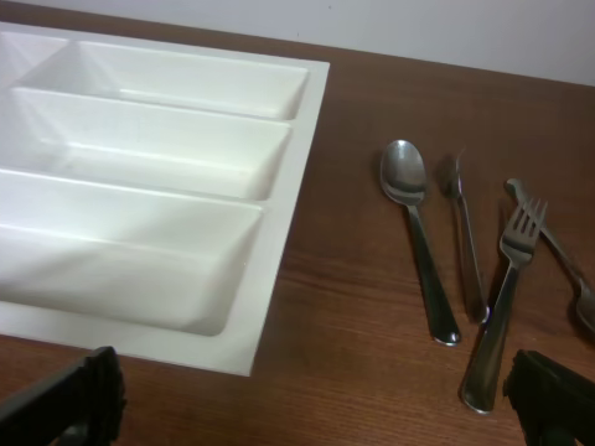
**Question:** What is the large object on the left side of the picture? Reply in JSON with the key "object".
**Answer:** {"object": "white compartment tray"}

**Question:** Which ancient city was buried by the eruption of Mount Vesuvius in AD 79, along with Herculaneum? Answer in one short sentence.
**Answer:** The city was Pompeii.

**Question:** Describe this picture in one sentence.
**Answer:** An empty white tray with compartments sits on a brown wooden surface beside several pieces of metal cutlery, with dark gripper fingers at the bottom corners.

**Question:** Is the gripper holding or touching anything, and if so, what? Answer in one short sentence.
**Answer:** The gripper isn't holding anything.

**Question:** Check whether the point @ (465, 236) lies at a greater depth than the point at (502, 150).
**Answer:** No

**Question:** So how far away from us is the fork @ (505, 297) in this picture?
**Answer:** Approximately 27 cm.

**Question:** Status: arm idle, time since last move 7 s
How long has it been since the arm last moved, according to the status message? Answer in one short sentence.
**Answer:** It has been 7 s since the last move.

